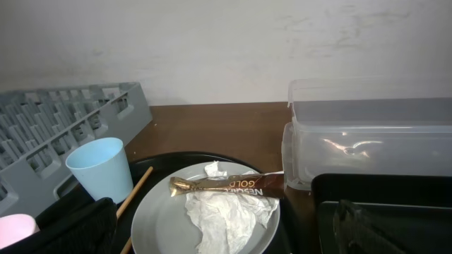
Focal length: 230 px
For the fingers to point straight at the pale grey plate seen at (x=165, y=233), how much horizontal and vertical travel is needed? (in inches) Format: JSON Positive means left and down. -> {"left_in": 3.0, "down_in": 6.9}
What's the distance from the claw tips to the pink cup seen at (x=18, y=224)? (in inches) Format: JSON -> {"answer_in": 10.1}
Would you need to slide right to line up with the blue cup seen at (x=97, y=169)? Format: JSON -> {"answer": false}
